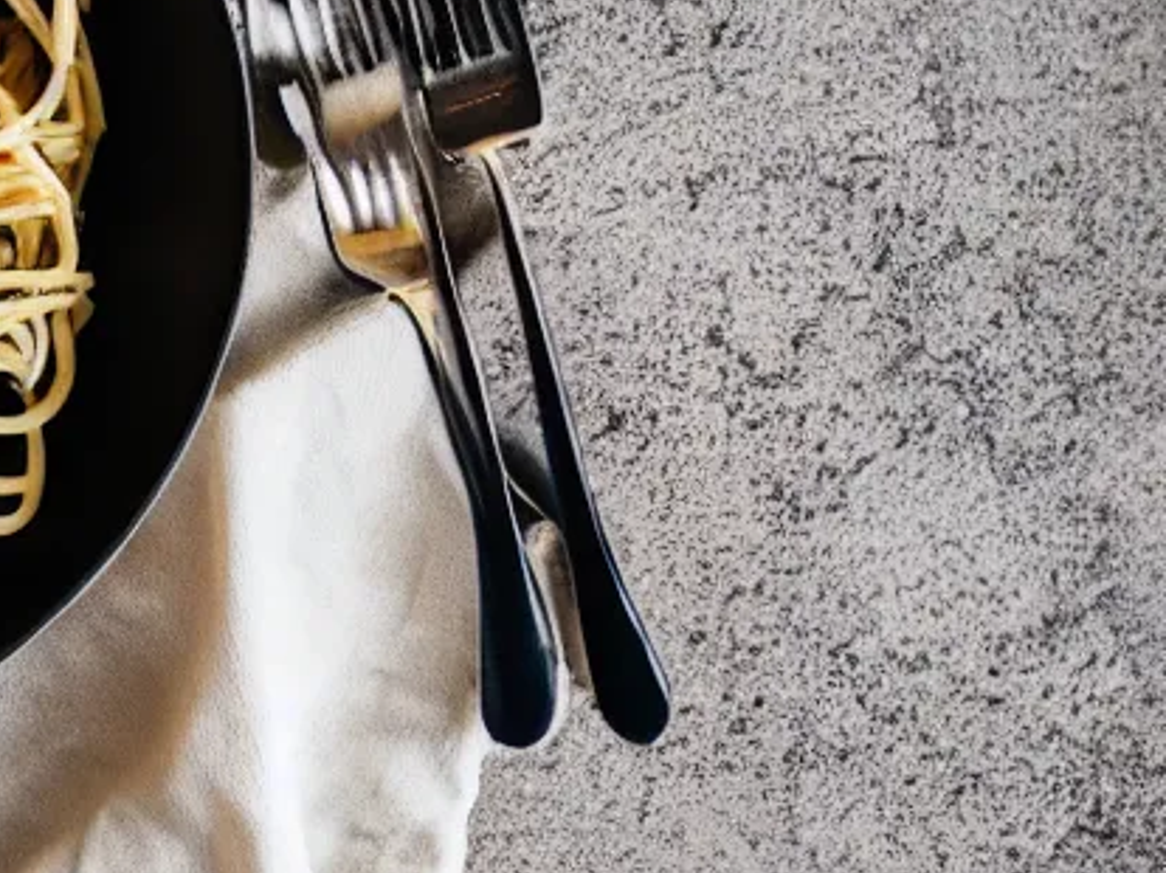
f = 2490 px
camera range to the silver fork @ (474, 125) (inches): 19.7
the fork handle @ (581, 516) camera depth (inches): 19.8
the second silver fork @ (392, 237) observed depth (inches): 19.7
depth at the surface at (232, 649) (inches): 19.8
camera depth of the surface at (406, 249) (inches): 19.8
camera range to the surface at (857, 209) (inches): 20.6
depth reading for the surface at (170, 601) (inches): 20.1
